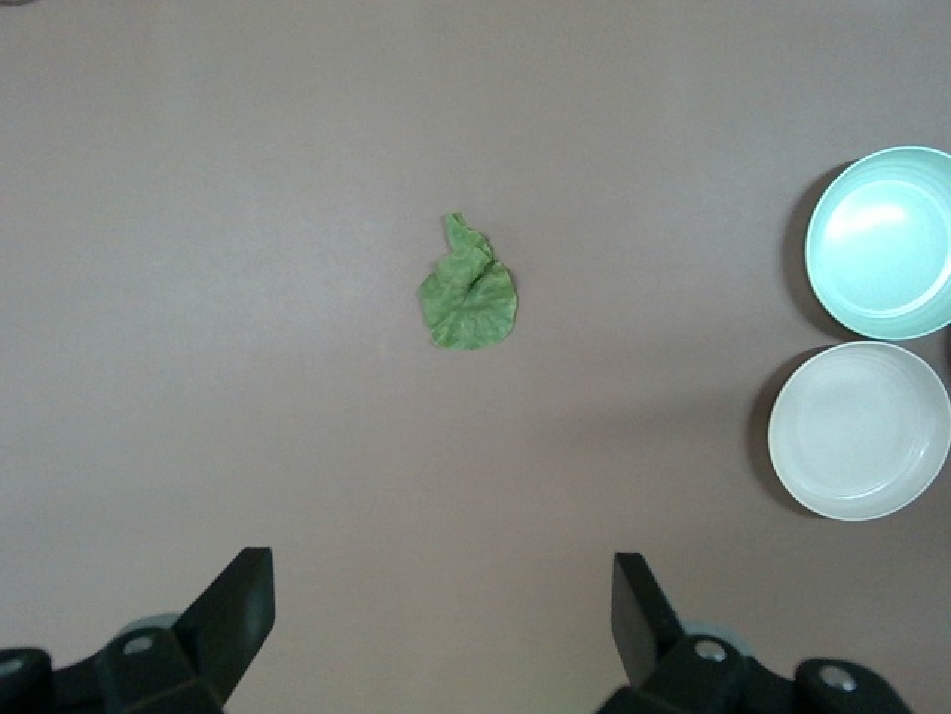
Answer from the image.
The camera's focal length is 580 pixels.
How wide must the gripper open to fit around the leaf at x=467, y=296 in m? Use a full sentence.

The width of the leaf at x=467, y=296 is 0.095 m.

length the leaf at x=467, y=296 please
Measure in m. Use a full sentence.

The longest side of the leaf at x=467, y=296 is approximately 0.142 m.

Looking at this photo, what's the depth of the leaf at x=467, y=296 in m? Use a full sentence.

The range from the camera to the leaf at x=467, y=296 is 0.611 m.

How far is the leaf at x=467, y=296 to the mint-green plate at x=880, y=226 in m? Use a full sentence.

The real-world distance between the leaf at x=467, y=296 and the mint-green plate at x=880, y=226 is approximately 0.447 m.

